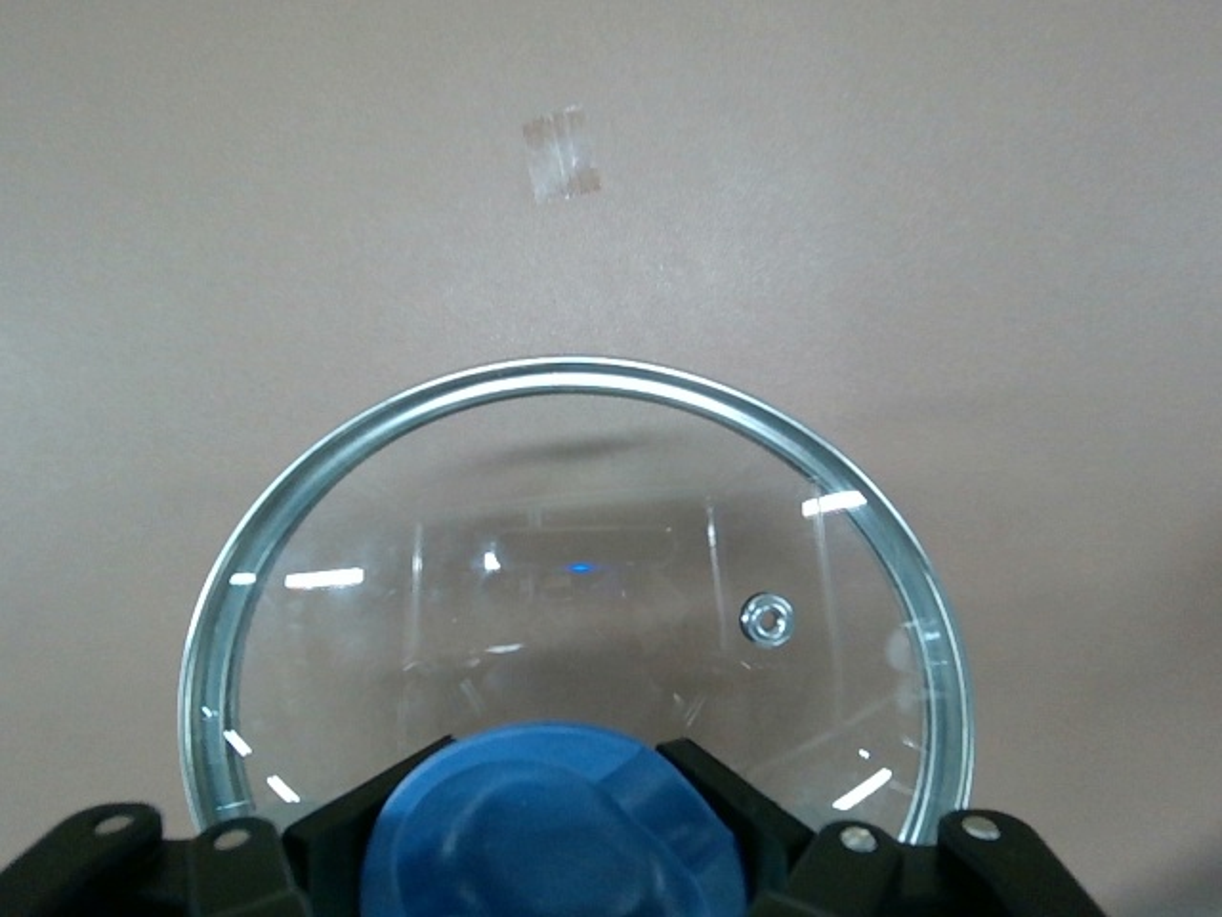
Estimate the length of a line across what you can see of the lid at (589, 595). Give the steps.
Actual size ≈ 17.0 cm
Endpoints: (205, 587), (946, 603)
Apparent size = √((946 - 205)² + (603 - 587)²) = 741 px
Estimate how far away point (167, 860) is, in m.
0.102
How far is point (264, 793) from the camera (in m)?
0.218
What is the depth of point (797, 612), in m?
0.263
